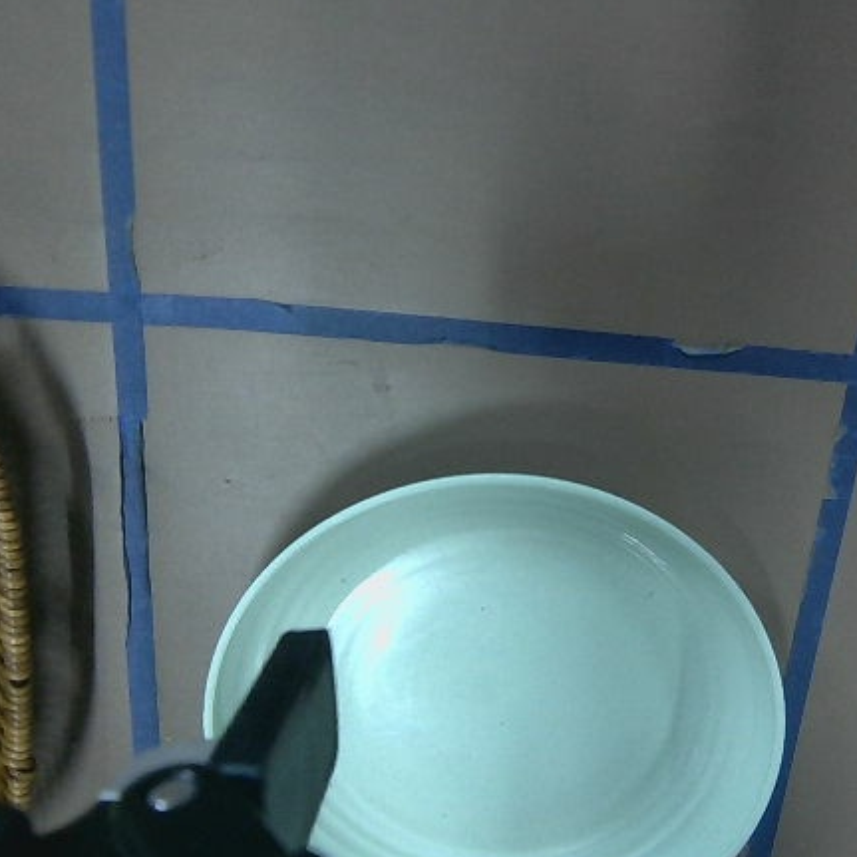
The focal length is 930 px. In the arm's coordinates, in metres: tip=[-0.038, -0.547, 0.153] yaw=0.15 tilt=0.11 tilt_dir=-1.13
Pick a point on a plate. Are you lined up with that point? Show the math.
Plate: pixel (561, 708)
Spot straight below the gripper: (575, 404)
Error right in the picture ≈ -0.006 m
Error up in the picture ≈ -0.113 m
Picture right, in the arm's axes = (cos(yaw), sin(yaw)) = (cos(0.15), sin(0.15)) = (0.989, 0.149)
Picture up, in the arm's axes = (-sin(yaw), cos(yaw)) = (-0.149, 0.989)
Move = error right * picture right + error up * picture up = -0.006 * (0.989, 0.149) + (-0.113) * (-0.149, 0.989) = (0.011, -0.113) m
Goal = tip + move = (-0.038, -0.547) + (0.011, -0.113) = (-0.027, -0.660) m
Length of the move = sqrt(0.011^2 + (-0.113)^2) = 0.114 m
Lined up (within 0.02 m)? 0.114 >= 0.02, so no
